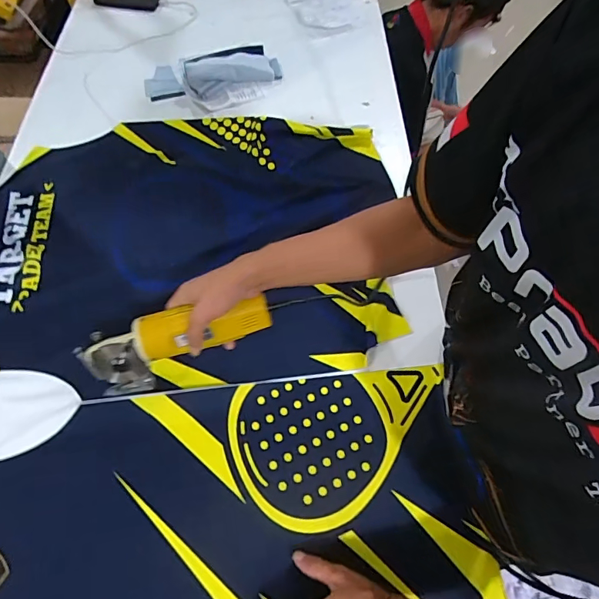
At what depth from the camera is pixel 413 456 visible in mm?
579

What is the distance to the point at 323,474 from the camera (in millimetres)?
562

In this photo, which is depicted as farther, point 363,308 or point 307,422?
point 363,308

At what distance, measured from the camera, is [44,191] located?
794 millimetres

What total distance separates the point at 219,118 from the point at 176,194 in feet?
0.683

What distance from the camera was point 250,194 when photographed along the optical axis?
83.3cm

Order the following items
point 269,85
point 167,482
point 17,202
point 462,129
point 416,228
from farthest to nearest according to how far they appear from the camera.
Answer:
point 269,85 > point 17,202 > point 167,482 > point 416,228 > point 462,129

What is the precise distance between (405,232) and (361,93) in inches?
25.54

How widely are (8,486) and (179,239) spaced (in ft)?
1.442

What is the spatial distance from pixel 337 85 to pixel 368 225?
0.654m

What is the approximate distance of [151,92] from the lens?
0.963 m

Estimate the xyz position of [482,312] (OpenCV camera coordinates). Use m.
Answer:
(0.176, 0.013, 0.417)

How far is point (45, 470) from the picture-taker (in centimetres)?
56.2

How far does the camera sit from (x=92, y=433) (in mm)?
581

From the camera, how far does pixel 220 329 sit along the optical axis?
555 mm

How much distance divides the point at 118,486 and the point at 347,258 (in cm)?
40.9

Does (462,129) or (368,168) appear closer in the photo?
(462,129)

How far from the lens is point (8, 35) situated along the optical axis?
1202mm

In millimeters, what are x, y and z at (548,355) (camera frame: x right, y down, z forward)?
(167, 37, 291)

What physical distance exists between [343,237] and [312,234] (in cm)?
4.3

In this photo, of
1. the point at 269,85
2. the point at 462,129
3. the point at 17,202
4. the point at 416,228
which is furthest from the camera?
the point at 269,85

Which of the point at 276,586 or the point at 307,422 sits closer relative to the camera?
the point at 276,586

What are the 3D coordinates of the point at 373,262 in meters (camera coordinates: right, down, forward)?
(0.086, -0.043, 0.509)
